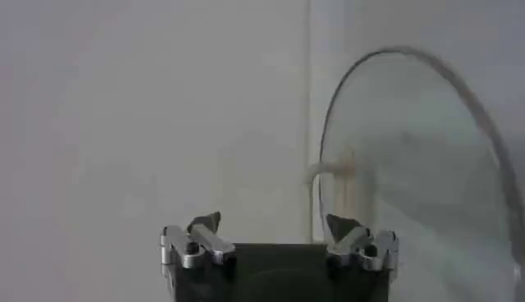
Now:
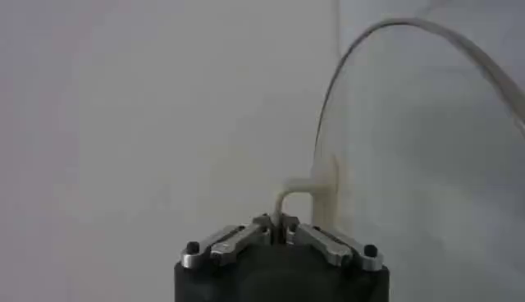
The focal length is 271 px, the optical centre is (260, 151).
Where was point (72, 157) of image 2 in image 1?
[52, 162]
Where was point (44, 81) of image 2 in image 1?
[34, 91]
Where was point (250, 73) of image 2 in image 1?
[225, 101]
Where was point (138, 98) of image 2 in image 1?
[121, 114]
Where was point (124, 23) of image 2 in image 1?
[116, 48]
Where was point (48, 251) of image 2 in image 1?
[15, 251]
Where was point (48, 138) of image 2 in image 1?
[31, 143]
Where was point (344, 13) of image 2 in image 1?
[309, 60]
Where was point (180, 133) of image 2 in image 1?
[158, 148]
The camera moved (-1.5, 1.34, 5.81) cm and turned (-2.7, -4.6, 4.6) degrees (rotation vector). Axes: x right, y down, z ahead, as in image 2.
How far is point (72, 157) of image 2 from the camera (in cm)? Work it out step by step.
Same point in image 1: (52, 162)
Lens distortion: small
Without the rotation = (52, 162) rotated by (2.7, 4.6, -4.6) degrees = (86, 164)
Parallax in x = 86 − 72 = 14 px
Pixels from centre = 86 − 260 = -174 px
Depth = (focal length × move right − pixels from centre × move ahead) ÷ parallax = (271 × (-1.5) − (-174) × 5.81) ÷ 14 = (-406.5 − (-1010.94)) ÷ 14 = 604.44 ÷ 14 = 43.2 cm
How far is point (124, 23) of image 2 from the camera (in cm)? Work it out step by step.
Same point in image 1: (116, 48)
Lens distortion: small
Without the rotation = (116, 48) rotated by (2.7, 4.6, -4.6) degrees = (133, 48)
Parallax in y = 48 − 23 = 25 px
Pixels from centre = 48 − 151 = -103 px
Depth = (focal length × move down − pixels from centre × move ahead) ÷ parallax = (271 × 1.34 − (-103) × 5.81) ÷ 25 = (363.14 − (-598.43)) ÷ 25 = 961.57 ÷ 25 = 38.5 cm
